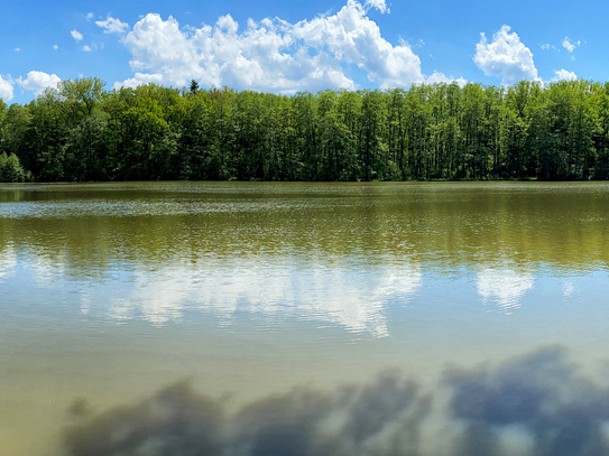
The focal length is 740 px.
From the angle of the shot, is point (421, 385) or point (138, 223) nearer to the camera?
point (421, 385)

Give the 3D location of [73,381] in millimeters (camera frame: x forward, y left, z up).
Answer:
(6312, 2043, -1375)

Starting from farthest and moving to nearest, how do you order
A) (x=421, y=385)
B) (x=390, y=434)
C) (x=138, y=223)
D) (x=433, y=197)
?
1. (x=433, y=197)
2. (x=138, y=223)
3. (x=421, y=385)
4. (x=390, y=434)

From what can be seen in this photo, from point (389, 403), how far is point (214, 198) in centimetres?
3763

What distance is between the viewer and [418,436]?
566cm

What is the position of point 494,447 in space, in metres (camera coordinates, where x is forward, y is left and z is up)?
(5.52, -1.27, -1.53)

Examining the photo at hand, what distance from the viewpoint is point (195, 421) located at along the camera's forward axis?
221 inches

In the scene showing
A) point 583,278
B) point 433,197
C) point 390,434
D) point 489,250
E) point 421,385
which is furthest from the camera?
point 433,197

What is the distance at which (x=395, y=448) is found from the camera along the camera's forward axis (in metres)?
5.40

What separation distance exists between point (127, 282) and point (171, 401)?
18.7 feet

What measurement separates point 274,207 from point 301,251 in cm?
1700

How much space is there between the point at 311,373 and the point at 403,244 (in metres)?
11.0

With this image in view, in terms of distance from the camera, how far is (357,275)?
12.8 m

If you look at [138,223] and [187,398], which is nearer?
[187,398]

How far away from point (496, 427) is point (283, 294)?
5.25 meters

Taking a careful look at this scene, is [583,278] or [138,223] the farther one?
[138,223]

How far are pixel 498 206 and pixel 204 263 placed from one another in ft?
76.4

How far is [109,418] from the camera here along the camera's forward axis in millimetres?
5521

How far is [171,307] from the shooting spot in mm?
9658

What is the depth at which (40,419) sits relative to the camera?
5.38m

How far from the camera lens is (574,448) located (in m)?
5.61

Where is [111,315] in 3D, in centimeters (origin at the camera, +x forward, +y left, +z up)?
(903, 241, -110)

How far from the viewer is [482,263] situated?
14.5 m
